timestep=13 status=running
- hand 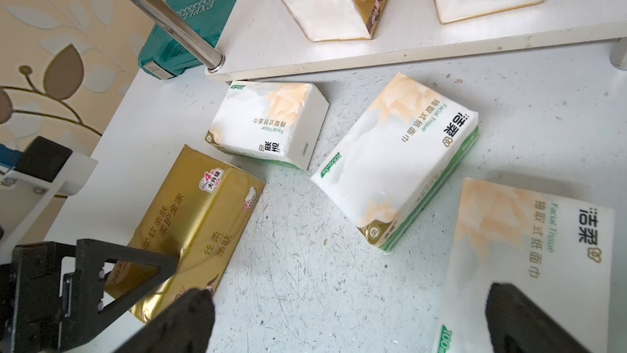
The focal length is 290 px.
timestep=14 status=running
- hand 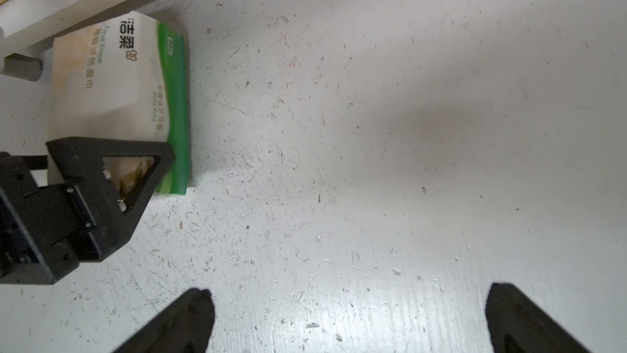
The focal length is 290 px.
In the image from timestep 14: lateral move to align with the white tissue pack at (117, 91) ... left 17.3cm
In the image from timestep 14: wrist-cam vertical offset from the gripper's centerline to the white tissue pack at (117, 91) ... up 2.3cm
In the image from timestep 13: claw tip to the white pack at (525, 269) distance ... 14.7cm
